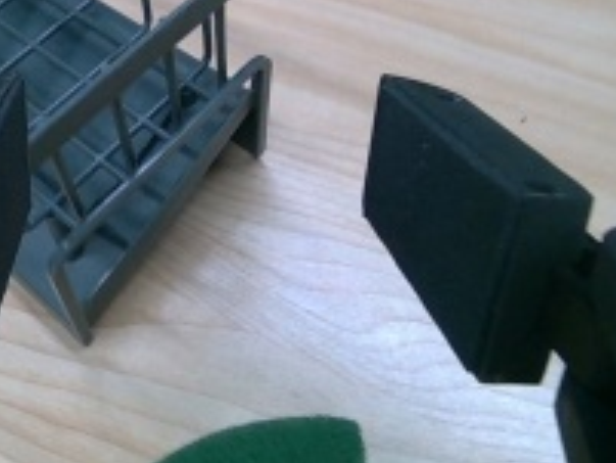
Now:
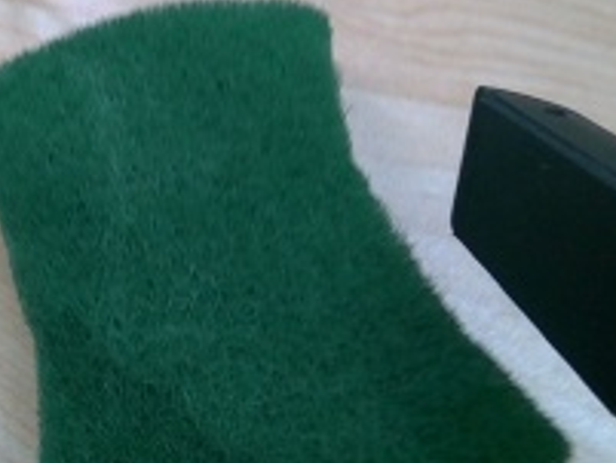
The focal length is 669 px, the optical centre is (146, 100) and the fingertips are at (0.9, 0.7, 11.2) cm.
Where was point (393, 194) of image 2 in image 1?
out of view
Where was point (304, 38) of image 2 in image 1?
[344, 456]
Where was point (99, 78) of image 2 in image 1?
out of view
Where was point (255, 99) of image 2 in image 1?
out of view
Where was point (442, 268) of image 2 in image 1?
out of view
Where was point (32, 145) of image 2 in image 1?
out of view
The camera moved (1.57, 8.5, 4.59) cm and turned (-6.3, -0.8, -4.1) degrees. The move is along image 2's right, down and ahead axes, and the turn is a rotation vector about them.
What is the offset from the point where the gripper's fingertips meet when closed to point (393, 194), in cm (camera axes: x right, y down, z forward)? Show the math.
Match in image 1: out of view, so can't triangulate
Depth ~ 13.7 cm
Right of the camera = (x - centre x) * depth / focal length = (393 - 146) * 13.7 / 669 = 5.1 cm
Down from the camera = (y - centre y) * depth / focal length = (194 - 100) * 13.7 / 669 = 1.9 cm
Offset = (right, down, depth) - fingertips = (5.1, 1.9, 13.7) - (0.9, 0.7, 11.2) = (4.2, 1.2, 2.5) cm
Would closing now pinch that exact spot? no
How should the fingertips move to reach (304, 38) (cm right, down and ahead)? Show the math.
Match in image 1: (344, 456)
Lens distortion: small
Corrected for the turn = (344, 456) rotated by (6.3, 0.8, 4.1) degrees = (322, 380)
Parallax in y = 380 - 38 = 342 px
Pixels from centre = 380 - 100 = 280 px
Depth = (focal length * move down - pixels from centre * move ahead) / parallax = (669 * 8.5 - 280 * 4.59) / 342 = (5686.5 - 1285.2) / 342 = 4401.3 / 342 = 12.9 cm
Right of the camera = (x - centre x) * depth / focal length = (304 - 146) * 12.9 / 669 = 3.0 cm
Down from the camera = (y - centre y) * depth / focal length = (38 - 100) * 12.9 / 669 = -1.2 cm
Offset = (right, down, depth) - fingertips = (3.0, -1.2, 12.9) - (0.9, 0.7, 11.2) = (2.1, -1.9, 1.7) cm
Would closing now pinch that exact spot? no
